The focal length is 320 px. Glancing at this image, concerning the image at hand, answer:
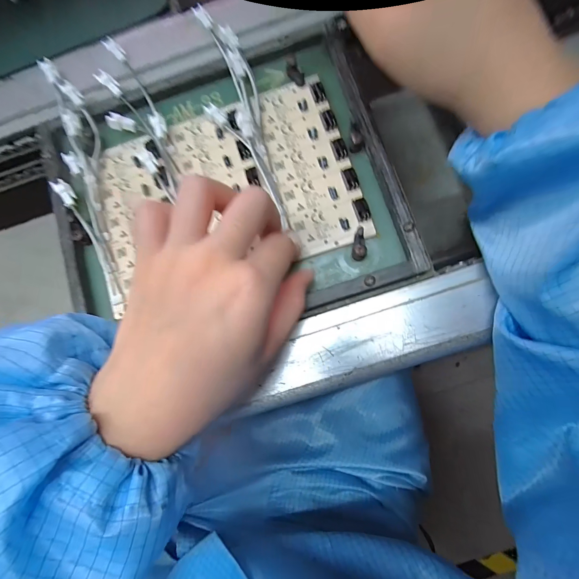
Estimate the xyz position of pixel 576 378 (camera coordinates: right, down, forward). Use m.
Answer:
(0.147, 0.046, 0.162)

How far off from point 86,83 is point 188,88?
83 millimetres

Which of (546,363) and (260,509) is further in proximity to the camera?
(260,509)

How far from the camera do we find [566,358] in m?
0.158

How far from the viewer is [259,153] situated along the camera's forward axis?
0.226 meters

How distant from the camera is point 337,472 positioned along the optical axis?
0.369m

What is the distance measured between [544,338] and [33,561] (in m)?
0.246

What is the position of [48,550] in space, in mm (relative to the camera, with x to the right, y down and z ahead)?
(-87, 94, 114)

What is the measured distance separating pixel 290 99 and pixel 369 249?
12.9 cm

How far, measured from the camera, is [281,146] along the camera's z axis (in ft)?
0.768

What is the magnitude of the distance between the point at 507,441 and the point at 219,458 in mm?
311

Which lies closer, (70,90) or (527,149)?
(527,149)

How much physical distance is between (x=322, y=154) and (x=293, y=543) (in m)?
0.313

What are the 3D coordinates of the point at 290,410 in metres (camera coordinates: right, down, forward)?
(0.001, 0.154, 0.405)

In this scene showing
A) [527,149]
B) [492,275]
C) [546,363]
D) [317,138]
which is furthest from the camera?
[317,138]

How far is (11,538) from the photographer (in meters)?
0.104

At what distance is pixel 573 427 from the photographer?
206mm

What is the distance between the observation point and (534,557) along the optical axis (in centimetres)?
18.9

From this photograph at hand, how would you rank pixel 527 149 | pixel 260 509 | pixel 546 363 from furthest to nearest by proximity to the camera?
pixel 260 509
pixel 546 363
pixel 527 149

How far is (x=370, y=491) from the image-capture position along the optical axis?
14.50 inches

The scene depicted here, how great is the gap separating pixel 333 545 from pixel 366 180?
11.45 inches

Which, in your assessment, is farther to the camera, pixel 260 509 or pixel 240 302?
pixel 260 509

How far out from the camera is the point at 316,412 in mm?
393
